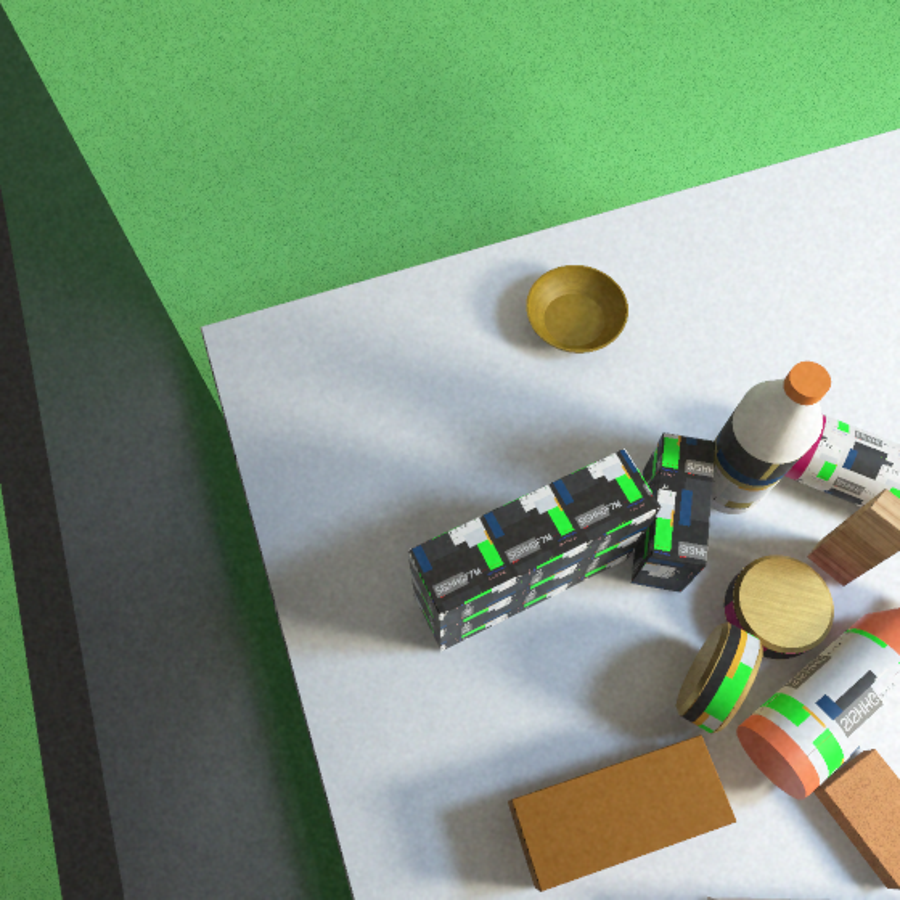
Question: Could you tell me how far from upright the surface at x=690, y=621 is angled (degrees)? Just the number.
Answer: 90

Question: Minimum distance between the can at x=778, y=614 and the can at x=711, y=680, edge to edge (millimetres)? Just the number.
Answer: 6

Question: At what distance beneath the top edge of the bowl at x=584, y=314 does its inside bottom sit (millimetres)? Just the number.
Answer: 22

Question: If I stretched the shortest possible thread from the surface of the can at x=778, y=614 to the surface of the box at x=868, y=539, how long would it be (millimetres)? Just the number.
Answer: 20

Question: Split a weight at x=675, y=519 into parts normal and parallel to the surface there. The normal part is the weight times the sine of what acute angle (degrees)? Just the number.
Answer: 90

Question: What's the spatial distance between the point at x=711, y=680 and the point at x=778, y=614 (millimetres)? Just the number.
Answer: 109

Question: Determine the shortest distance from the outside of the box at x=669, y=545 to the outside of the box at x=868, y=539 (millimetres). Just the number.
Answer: 109

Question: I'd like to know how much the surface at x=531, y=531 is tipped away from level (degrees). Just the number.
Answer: 0

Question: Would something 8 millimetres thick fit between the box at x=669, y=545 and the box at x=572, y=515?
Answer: No

